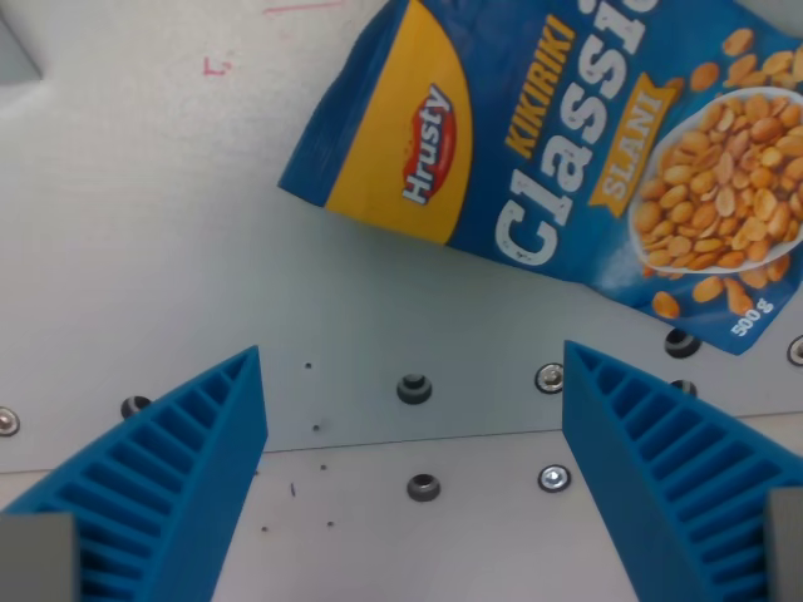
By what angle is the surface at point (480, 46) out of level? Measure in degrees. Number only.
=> 4
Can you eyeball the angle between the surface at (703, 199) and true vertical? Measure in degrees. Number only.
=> 73
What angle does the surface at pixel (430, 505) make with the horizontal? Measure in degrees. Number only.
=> 0
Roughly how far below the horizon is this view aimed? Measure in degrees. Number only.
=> 69
